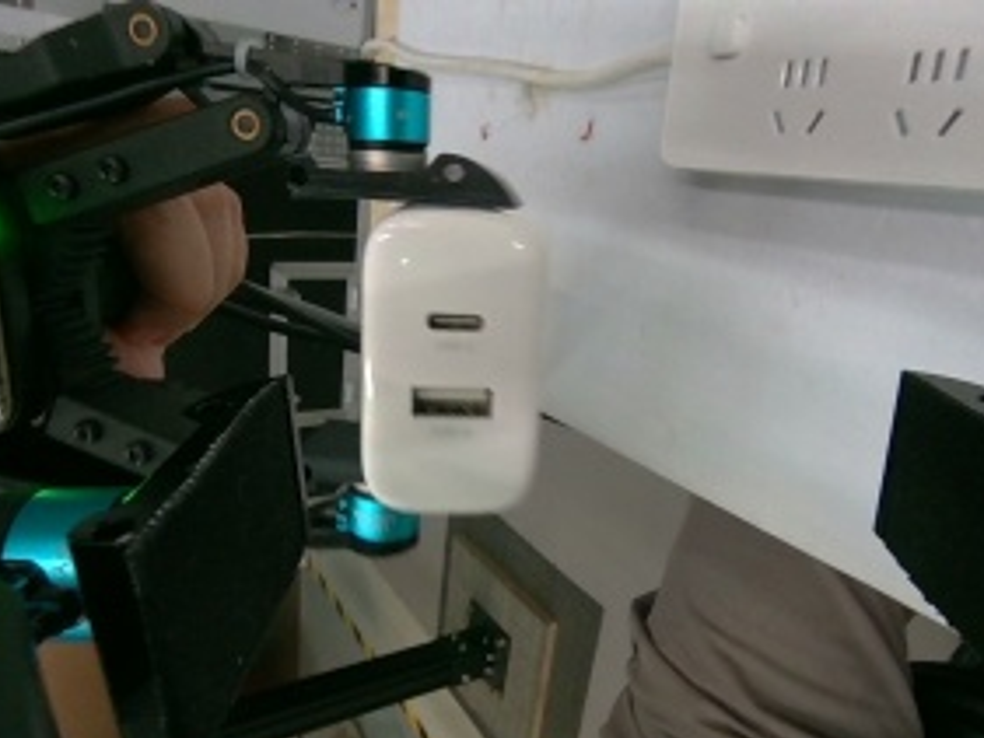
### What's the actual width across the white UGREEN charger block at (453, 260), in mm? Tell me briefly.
The breadth of the white UGREEN charger block at (453, 260) is about 27 mm.

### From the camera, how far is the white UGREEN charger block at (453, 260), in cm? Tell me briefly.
The z-distance from the camera to the white UGREEN charger block at (453, 260) is 11.1 cm.

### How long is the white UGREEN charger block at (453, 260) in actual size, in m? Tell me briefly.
At its longest, the white UGREEN charger block at (453, 260) measures roughly 0.048 m.

